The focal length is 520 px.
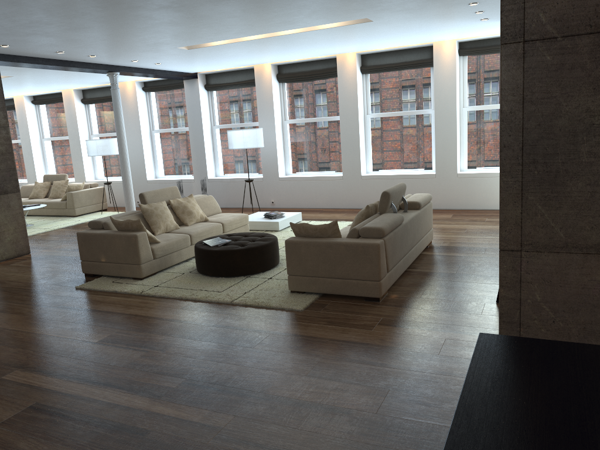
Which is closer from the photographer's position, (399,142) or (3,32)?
(3,32)

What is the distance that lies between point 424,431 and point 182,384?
168cm

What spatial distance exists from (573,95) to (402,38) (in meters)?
6.58

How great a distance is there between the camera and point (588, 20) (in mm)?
2306

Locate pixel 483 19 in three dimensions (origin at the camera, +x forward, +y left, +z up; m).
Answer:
(7.18, -2.54, 2.84)

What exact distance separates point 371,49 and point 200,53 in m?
3.11

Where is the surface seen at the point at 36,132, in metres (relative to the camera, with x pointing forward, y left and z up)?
(14.24, 7.23, 2.53)

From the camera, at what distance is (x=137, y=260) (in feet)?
20.4

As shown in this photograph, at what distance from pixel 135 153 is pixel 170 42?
18.9 feet

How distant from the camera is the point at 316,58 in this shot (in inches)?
405

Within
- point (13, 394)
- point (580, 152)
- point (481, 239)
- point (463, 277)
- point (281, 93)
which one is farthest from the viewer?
point (281, 93)

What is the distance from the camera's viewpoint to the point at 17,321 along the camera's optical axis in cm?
514

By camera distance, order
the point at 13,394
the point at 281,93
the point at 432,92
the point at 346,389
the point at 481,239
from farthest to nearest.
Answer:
the point at 281,93 > the point at 432,92 > the point at 481,239 > the point at 13,394 > the point at 346,389

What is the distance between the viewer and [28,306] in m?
5.62

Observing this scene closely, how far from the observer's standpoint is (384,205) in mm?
5814

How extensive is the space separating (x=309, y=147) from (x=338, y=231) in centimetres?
603

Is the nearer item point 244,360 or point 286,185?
point 244,360

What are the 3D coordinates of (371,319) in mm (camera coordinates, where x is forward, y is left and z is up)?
(4578, -627, -834)

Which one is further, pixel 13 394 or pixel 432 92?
pixel 432 92

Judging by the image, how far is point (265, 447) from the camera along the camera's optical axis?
9.33 feet

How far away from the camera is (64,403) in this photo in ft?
11.4

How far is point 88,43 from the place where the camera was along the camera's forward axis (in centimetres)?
698

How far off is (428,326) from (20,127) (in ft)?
44.5
